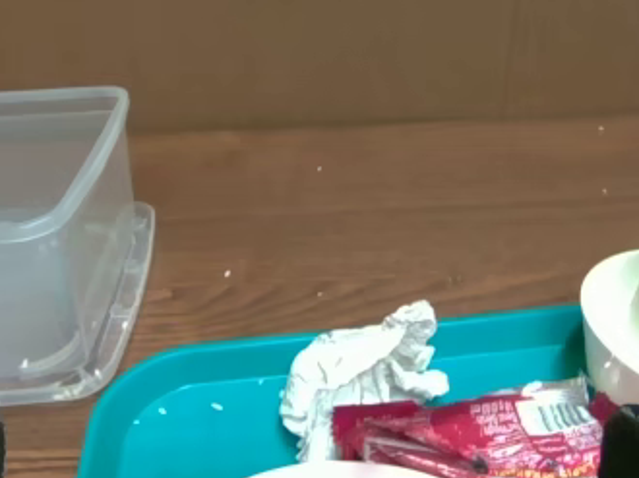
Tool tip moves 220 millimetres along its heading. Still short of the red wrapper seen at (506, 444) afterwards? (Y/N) N
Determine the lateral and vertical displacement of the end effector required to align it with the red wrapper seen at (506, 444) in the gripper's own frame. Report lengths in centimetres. 8.8 to the right / 13.8 down
